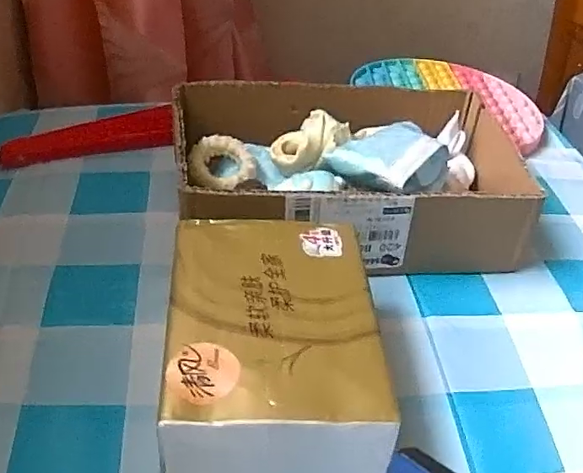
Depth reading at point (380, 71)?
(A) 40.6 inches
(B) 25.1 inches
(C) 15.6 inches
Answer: (B) 25.1 inches
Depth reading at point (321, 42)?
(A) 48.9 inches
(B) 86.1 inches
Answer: (A) 48.9 inches
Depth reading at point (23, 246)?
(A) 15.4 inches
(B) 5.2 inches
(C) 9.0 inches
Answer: (A) 15.4 inches
